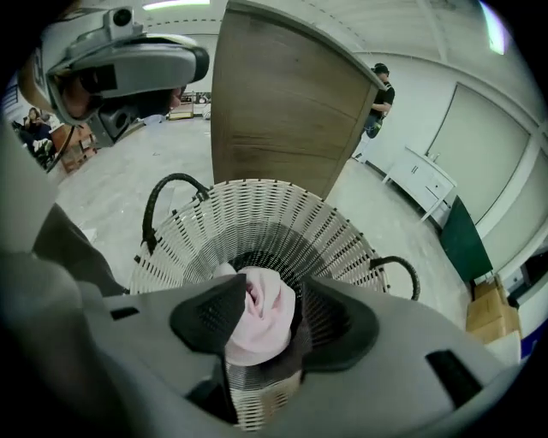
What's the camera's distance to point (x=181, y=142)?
143.7 cm
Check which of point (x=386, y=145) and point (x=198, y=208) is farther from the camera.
Point (x=386, y=145)
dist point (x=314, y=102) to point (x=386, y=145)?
309.9 cm
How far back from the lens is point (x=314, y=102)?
24.7 cm
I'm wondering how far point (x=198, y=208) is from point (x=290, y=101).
30.2 cm
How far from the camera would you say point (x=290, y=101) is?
23.3 cm
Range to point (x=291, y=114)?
25.6 cm
